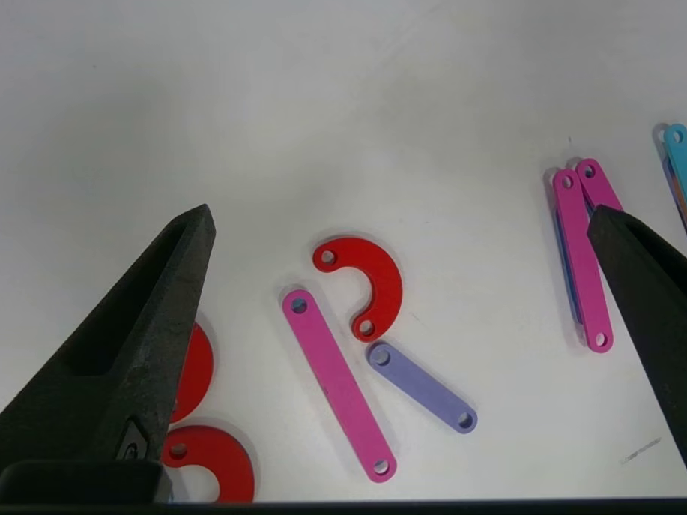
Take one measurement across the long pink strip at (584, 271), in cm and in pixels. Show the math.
True span: about 13.1 cm
Edge pixels: (562, 169), (602, 353)
Span in the image = sqrt((602 - 562)^2 + (353 - 169)^2) = 188 px
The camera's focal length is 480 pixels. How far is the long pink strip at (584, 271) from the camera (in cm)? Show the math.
Distance from the camera = focal length * true span / span in the image = 480 * 13.1 / 188 = 33.4 cm
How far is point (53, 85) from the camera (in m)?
0.281
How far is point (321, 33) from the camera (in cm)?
31.5
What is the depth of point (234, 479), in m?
0.283
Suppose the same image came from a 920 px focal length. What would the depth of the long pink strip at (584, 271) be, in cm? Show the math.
Distance from the camera = focal length * true span / span in the image = 920 * 13.1 / 188 = 64.1 cm
